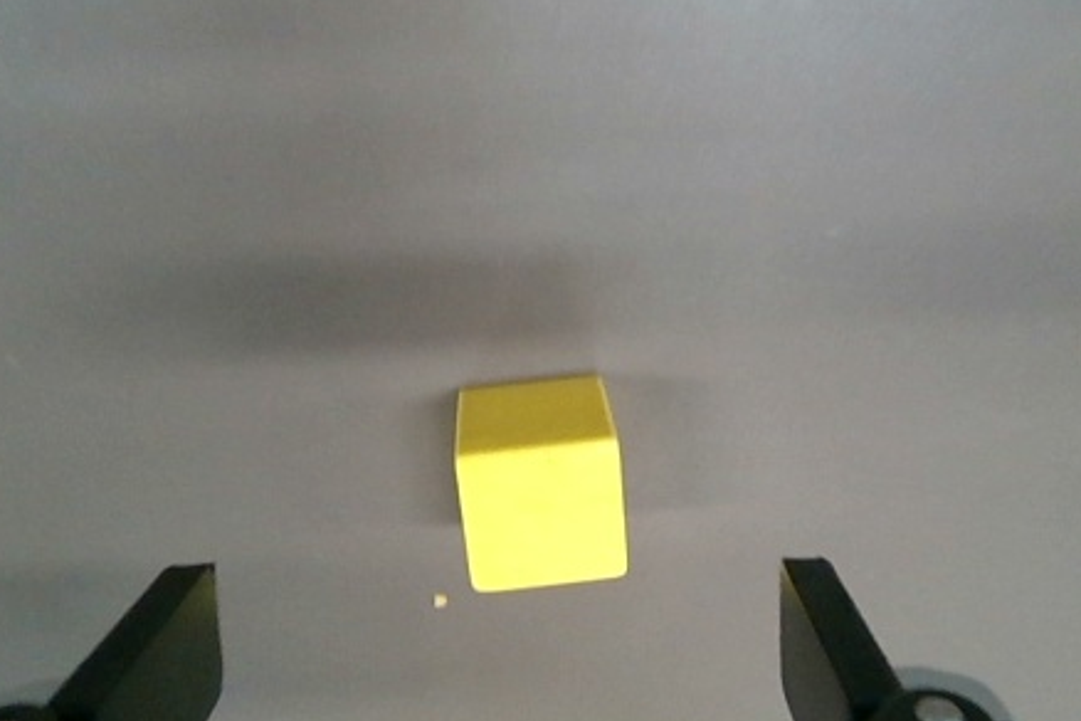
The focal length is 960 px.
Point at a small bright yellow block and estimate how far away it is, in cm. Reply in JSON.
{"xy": [539, 462], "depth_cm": 29.0}
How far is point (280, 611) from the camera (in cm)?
36.0
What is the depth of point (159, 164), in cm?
31.0
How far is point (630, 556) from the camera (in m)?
0.36
